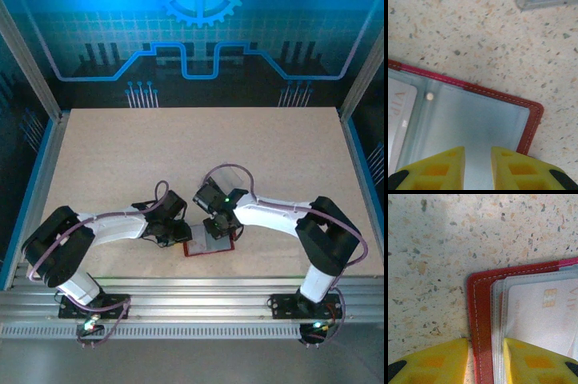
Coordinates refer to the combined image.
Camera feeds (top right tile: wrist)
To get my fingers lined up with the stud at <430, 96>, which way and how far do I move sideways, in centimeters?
It's 3.2 centimeters left.

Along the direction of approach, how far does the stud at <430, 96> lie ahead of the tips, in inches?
0.9 inches forward.

